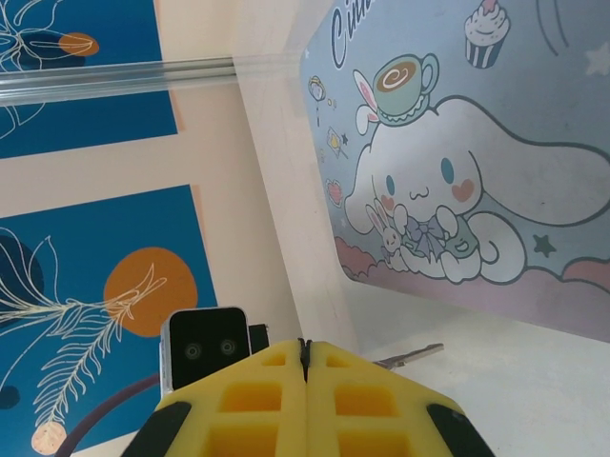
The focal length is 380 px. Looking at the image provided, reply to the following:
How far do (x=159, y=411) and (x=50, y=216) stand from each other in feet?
2.409

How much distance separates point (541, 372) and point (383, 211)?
12.3 cm

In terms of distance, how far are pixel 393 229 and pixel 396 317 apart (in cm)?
19.0

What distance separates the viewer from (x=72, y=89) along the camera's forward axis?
697 millimetres

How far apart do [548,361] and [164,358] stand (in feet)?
0.628

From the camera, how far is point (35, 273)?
636 mm

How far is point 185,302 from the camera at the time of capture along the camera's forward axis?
2.258 feet

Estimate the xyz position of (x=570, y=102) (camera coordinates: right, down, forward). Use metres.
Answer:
(0.056, -0.026, 0.078)

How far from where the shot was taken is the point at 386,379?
7.2 cm

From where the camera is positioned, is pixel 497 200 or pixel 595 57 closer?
pixel 595 57

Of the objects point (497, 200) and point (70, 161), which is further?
point (70, 161)

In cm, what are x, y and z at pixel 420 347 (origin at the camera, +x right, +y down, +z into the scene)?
(9.4, 9.4, 29.7)

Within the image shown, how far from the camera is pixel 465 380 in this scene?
0.822ft

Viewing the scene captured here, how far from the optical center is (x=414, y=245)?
0.473ft

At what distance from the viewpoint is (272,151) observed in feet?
1.925

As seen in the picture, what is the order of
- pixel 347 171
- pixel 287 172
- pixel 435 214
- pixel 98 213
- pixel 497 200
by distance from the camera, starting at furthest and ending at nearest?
pixel 98 213
pixel 287 172
pixel 347 171
pixel 435 214
pixel 497 200

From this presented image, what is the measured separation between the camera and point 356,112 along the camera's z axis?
0.163 m
